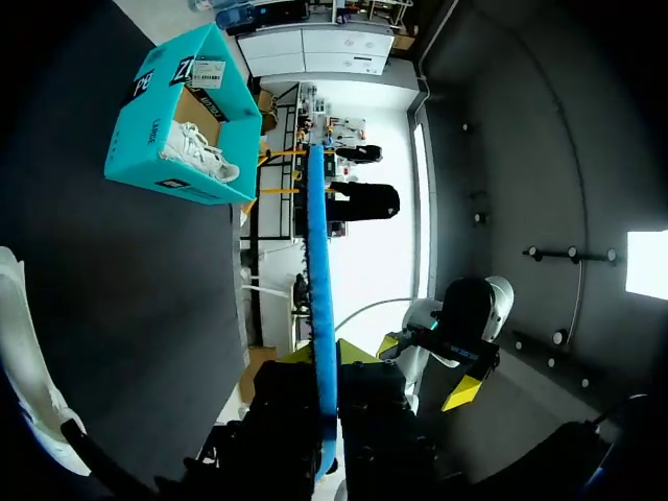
Input: Note to self: check how much farther pixel <444, 388> is from the camera than pixel <232, 398>. A rough figure will do. Spell it out.
Output: Eighty centimetres.
Input: What's the depth to pixel <280, 270>? A rough figure will do. Spell it out.
Output: Three hundred fifteen centimetres.
Input: how far is pixel <335, 78> from pixel <379, 294> in real life
A rough figure will do. Spell it out.
Output: Three hundred thirty centimetres.
Input: What's nearer the camera in this picture, pixel <377, 117> or pixel <335, 78>?
Output: Pixel <335, 78>.
Input: Quick one: depth of pixel <379, 294>? A rough figure will do. Spell it out.
Output: Three hundred twenty-three centimetres.
Input: Not the pixel distance, the real one: how far is pixel <356, 301> from pixel <377, 117>? A rough figure will do. Spell it out.
Output: Three hundred four centimetres.
